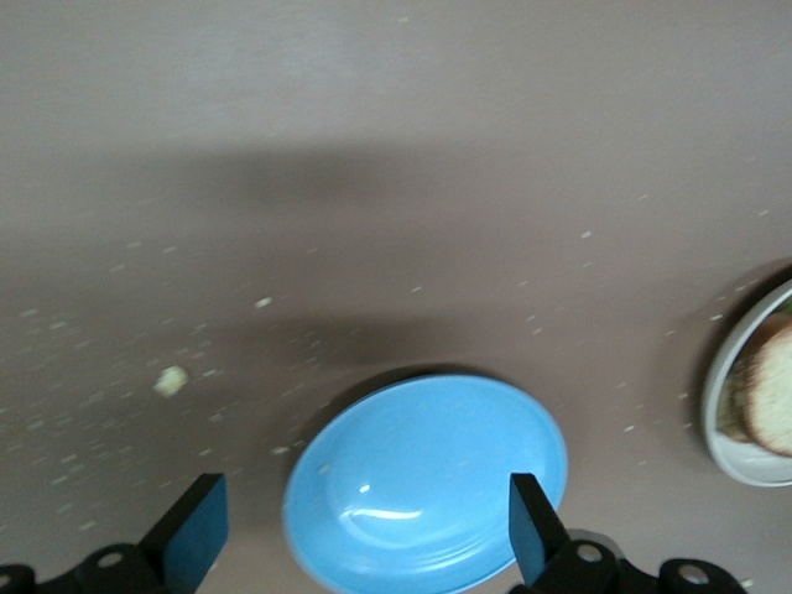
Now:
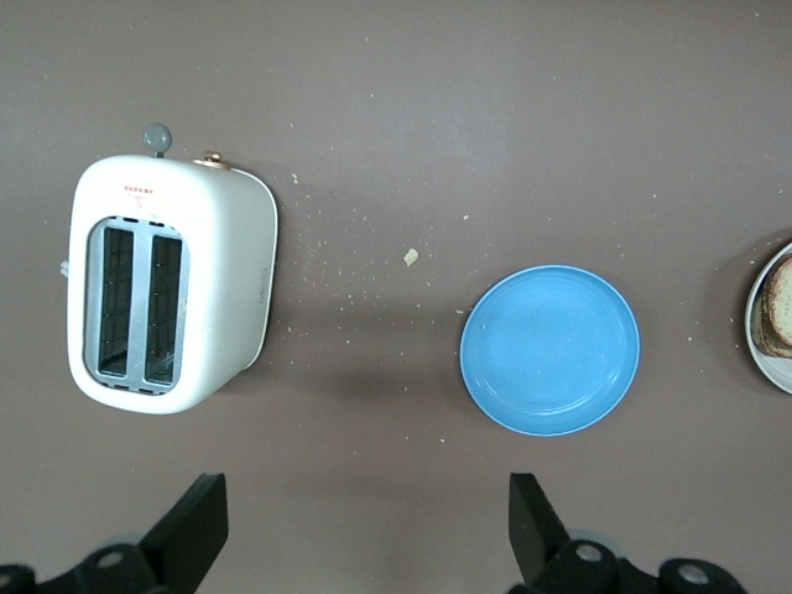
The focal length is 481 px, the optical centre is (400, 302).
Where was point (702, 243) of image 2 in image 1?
[653, 298]
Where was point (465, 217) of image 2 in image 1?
[264, 301]
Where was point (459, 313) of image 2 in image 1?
[280, 452]
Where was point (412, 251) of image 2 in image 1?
[175, 370]
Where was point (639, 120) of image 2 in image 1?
[562, 103]
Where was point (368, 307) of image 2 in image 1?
[112, 469]
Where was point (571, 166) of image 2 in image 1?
[447, 194]
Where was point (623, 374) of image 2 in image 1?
hidden
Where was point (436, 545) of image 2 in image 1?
out of view
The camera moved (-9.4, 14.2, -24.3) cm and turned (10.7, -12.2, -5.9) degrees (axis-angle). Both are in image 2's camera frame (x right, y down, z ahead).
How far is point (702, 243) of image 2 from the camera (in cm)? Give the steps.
In image 1: (653, 298)
Lens distortion: small
Corrected for the turn = (653, 298) rotated by (-10.7, 12.2, 5.9) degrees = (805, 433)
Parallax in y = 433 - 243 = 190 px
Pixels from centre = 433 - 302 = 131 px
Depth = (focal length × move down - pixels from centre × move ahead) / parallax = (481 × 14.2 - 131 × (-24.3)) / 190 = (6830.2 - (-3183.3)) / 190 = 10013.5 / 190 = 52.7 cm
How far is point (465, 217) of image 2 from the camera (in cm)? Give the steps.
In image 1: (264, 301)
Lens distortion: small
Corrected for the turn = (264, 301) rotated by (-10.7, 12.2, 5.9) degrees = (365, 382)
Parallax in y = 382 - 217 = 165 px
Pixels from centre = 382 - 302 = 80 px
Depth = (focal length × move down - pixels from centre × move ahead) / parallax = (481 × 14.2 - 80 × (-24.3)) / 165 = (6830.2 - (-1944)) / 165 = 8774.2 / 165 = 53.2 cm
